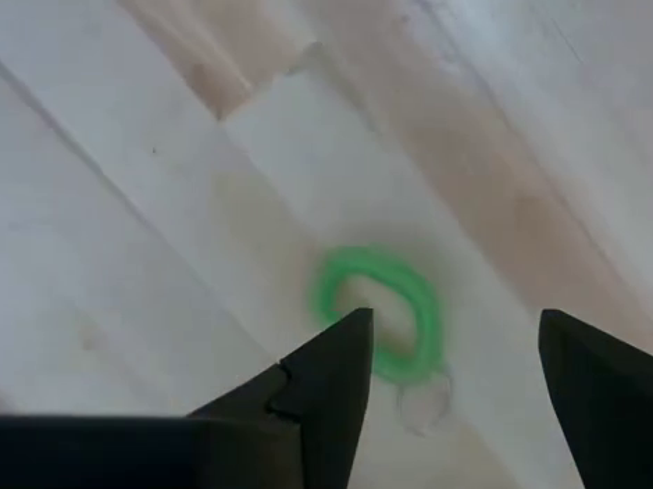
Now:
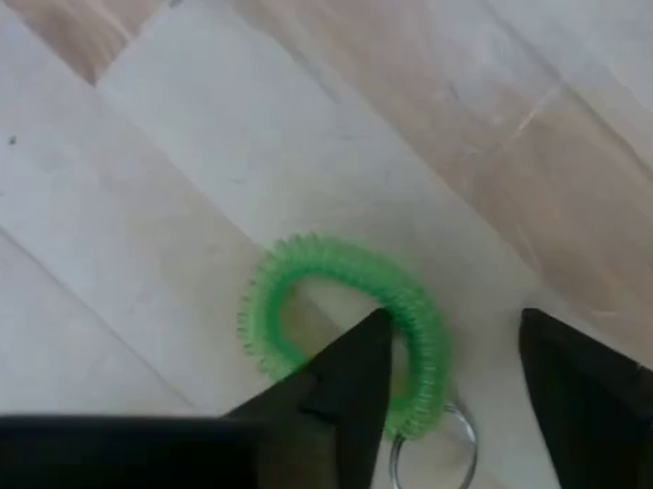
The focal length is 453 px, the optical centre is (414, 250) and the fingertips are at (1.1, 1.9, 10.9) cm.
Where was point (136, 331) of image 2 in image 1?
[233, 299]
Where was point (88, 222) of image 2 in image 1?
[203, 217]
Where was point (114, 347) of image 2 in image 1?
[216, 309]
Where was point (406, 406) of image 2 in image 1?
[412, 365]
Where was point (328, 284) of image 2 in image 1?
[365, 280]
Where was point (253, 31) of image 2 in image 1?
[337, 101]
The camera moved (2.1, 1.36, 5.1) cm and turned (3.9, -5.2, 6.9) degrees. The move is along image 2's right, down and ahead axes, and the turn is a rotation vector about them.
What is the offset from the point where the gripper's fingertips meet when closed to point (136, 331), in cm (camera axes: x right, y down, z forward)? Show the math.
Match in image 1: (233, 299)
Lens distortion: small
With the camera's turn undone = (233, 299) rotated by (-3.9, 5.2, -6.9) degrees = (286, 347)
Disparity in x = 286 - 136 = 150 px
Pixels from centre = 286 - 414 = -128 px
Depth = (focal length * move right - pixels from centre * move ahead) / disparity = (453 * 2.1 - (-128) * 5.1) / 150 = (951.3 - (-652.8)) / 150 = 1604.1 / 150 = 10.7 cm
Right of the camera = (x - centre x) * depth / focal length = (136 - 414) * 10.7 / 453 = -6.6 cm
Down from the camera = (y - centre y) * depth / focal length = (331 - 250) * 10.7 / 453 = 1.9 cm
Offset = (right, down, depth) - fingertips = (-6.6, 1.9, 10.7) - (1.1, 1.9, 10.9) = (-7.7, 0.0, -0.2) cm
Between the fingers? no
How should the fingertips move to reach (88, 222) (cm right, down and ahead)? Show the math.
Match in image 1: (203, 217)
Lens distortion: small
With the camera's turn undone = (203, 217) rotated by (-3.9, 5.2, -6.9) degrees = (251, 271)
Disparity in x = 251 - 88 = 163 px
Pixels from centre = 251 - 414 = -163 px
Depth = (focal length * move right - pixels from centre * move ahead) / disparity = (453 * 2.1 - (-163) * 5.1) / 163 = (951.3 - (-831.3)) / 163 = 1782.6 / 163 = 10.9 cm
Right of the camera = (x - centre x) * depth / focal length = (88 - 414) * 10.9 / 453 = -7.8 cm
Down from the camera = (y - centre y) * depth / focal length = (222 - 250) * 10.9 / 453 = -0.7 cm
Offset = (right, down, depth) - fingertips = (-7.8, -0.7, 10.9) - (1.1, 1.9, 10.9) = (-8.9, -2.6, 0.0) cm
Between the fingers? no
